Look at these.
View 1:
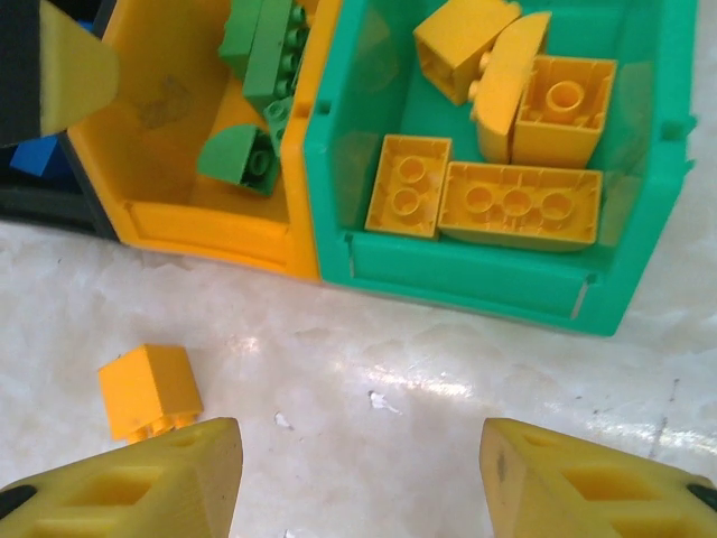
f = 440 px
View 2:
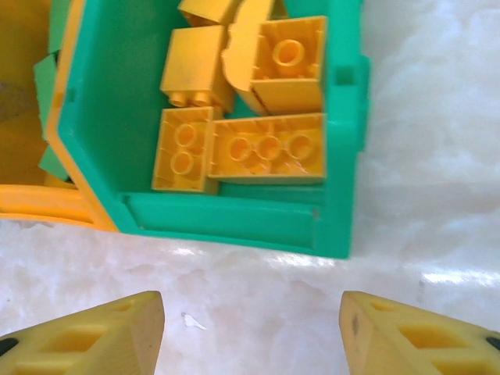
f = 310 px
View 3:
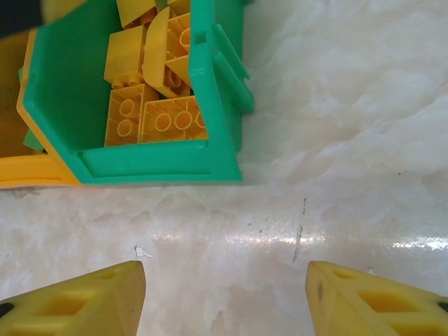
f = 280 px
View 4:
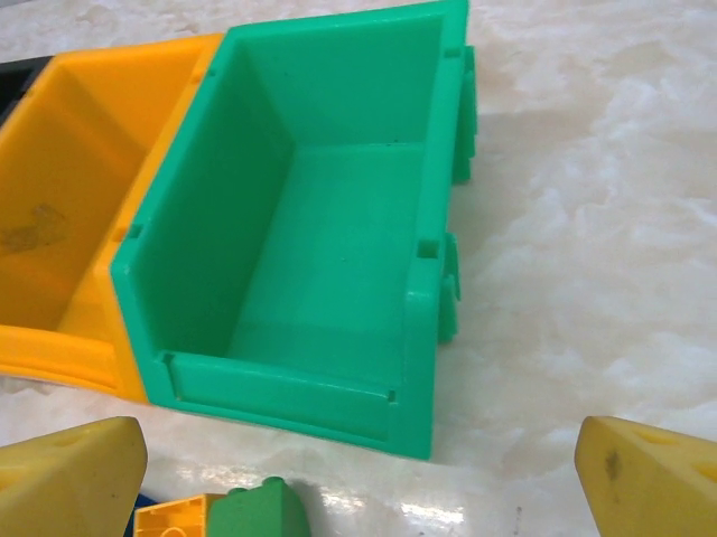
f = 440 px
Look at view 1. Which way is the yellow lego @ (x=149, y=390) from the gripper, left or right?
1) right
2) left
2) left

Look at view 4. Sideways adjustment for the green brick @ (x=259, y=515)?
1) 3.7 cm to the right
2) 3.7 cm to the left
2) 3.7 cm to the left

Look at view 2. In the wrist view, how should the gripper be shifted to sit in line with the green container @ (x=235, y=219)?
0.7 cm to the left, 0.1 cm up

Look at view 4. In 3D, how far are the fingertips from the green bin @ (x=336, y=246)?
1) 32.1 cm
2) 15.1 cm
2) 15.1 cm

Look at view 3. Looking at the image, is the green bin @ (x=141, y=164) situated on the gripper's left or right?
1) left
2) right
1) left

